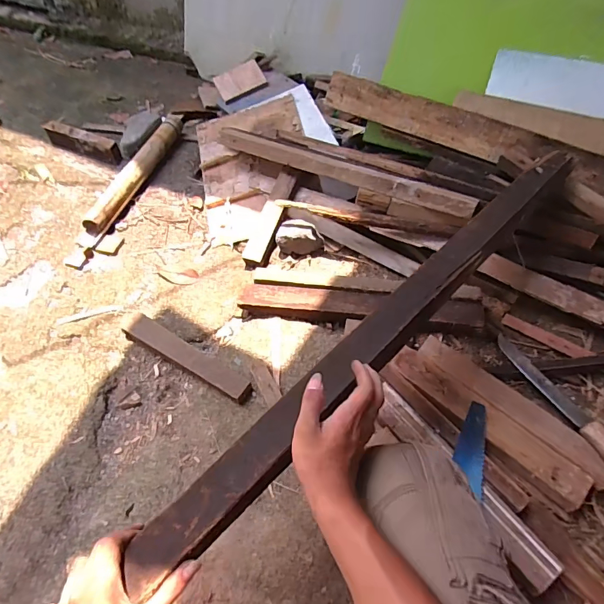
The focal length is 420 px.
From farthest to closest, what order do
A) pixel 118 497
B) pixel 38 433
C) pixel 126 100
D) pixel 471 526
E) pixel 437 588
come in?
pixel 126 100, pixel 38 433, pixel 118 497, pixel 471 526, pixel 437 588

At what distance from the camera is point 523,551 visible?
2.151 feet

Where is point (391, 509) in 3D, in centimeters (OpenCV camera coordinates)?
(9.1, 21.0, 42.3)

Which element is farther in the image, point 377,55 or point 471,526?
point 377,55

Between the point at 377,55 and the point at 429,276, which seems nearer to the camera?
the point at 429,276

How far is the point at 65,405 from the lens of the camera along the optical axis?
86.5cm

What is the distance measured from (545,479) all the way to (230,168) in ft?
3.581

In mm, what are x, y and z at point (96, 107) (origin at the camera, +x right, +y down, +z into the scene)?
(-773, -730, 1568)

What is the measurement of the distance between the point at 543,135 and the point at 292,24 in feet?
3.182

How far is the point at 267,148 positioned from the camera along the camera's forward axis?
1.126 metres

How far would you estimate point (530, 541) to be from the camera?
662 mm

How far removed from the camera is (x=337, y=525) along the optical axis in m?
0.380

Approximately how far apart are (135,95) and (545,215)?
1.532 metres

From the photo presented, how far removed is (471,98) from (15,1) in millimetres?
2292

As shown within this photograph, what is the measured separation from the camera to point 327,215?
103.8cm

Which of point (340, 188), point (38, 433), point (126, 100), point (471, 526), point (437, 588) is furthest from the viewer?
point (126, 100)

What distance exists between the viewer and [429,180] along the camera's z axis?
106.6cm

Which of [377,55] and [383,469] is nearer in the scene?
[383,469]

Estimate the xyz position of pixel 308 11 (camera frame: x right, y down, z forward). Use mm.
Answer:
(22, -1015, 1455)

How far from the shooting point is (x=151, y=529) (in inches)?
16.65

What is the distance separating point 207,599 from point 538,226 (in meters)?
0.961

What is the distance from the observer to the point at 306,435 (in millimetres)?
423

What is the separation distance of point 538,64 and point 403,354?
822mm
